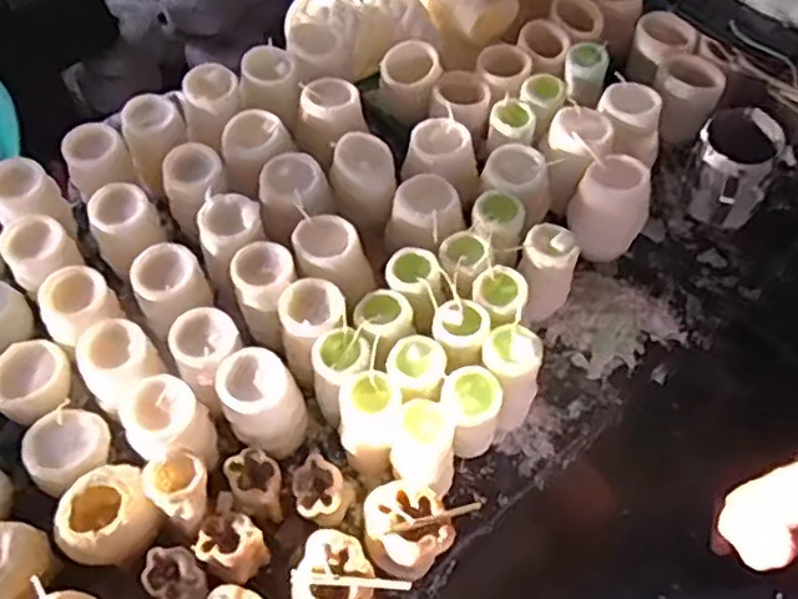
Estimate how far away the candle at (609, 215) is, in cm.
79.9
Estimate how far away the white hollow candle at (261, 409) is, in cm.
67.1
